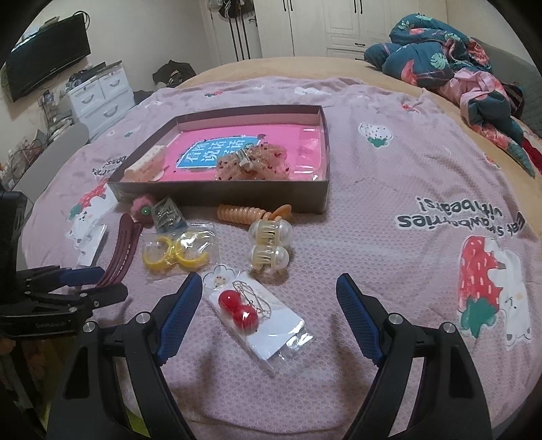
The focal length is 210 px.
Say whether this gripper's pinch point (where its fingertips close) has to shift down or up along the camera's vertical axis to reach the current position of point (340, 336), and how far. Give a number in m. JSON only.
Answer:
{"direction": "down", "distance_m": 0.044}

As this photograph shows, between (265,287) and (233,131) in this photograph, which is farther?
(233,131)

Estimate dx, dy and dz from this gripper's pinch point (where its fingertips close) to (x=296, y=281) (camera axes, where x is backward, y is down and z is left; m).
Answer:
(-0.032, 0.011, -0.021)

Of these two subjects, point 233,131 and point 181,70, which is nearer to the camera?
point 233,131

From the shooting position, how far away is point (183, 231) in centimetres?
19.8

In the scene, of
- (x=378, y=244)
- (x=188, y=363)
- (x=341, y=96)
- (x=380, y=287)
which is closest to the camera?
(x=188, y=363)

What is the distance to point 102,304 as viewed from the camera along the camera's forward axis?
0.12 meters

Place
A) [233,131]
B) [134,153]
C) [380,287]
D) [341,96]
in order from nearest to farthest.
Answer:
[380,287], [134,153], [233,131], [341,96]

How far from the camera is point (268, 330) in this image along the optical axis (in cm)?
12.7

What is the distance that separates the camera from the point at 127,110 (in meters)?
1.17

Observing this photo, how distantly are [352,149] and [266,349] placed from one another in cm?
26.7

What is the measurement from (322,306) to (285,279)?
38 mm

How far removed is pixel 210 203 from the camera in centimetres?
22.2

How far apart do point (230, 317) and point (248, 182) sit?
0.391 ft

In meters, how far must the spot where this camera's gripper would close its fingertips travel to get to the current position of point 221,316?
0.05

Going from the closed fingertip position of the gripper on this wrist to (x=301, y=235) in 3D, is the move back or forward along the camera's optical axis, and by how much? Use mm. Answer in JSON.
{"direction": "forward", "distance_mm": 64}

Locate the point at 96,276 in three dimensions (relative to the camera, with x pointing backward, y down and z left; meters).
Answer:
(-0.170, 0.062, 0.197)

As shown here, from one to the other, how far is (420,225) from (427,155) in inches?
5.96

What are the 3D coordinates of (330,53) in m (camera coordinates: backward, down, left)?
(-1.760, -1.983, -0.719)

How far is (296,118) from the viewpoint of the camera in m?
0.34

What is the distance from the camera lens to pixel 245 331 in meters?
0.13

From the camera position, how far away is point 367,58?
875 mm

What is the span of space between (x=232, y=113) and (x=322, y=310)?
1.207ft

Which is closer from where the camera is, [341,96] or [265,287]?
[265,287]

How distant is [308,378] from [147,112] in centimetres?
78.6

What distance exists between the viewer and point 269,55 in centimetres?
195.1

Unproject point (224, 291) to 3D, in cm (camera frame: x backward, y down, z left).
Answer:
(-14.4, 5.0, 3.3)
